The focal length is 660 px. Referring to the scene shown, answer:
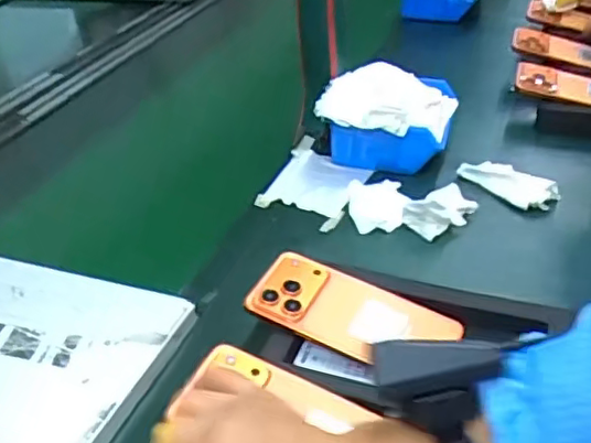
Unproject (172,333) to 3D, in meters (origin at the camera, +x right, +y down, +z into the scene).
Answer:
(-0.100, 0.091, 0.538)

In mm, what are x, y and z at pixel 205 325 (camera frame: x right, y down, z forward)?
(-79, 92, 587)

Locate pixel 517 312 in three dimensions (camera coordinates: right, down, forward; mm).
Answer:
(178, 73, 527)

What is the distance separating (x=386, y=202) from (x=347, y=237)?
79 millimetres

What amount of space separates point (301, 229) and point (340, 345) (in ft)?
0.625

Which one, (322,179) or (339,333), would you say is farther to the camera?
(322,179)

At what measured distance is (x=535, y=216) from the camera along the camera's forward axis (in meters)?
0.676

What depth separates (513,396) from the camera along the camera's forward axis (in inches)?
13.33

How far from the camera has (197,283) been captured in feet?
1.967

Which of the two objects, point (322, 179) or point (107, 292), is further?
point (322, 179)

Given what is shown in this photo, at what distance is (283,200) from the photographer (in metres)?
0.756

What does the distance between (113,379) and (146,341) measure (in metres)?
0.043

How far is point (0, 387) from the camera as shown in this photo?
19.99 inches

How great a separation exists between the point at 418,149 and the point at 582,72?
0.318m

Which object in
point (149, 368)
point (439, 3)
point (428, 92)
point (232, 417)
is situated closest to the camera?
point (232, 417)

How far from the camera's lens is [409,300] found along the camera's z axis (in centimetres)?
54.1

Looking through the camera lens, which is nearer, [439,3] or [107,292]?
[107,292]

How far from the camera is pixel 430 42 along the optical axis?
46.59 inches

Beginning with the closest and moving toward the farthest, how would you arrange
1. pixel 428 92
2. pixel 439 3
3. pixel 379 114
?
pixel 379 114, pixel 428 92, pixel 439 3

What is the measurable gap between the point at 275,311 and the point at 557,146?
44.9 cm

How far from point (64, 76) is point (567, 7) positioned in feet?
2.697

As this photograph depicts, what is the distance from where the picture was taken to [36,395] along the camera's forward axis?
49.9 cm

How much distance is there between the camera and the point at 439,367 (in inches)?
13.48
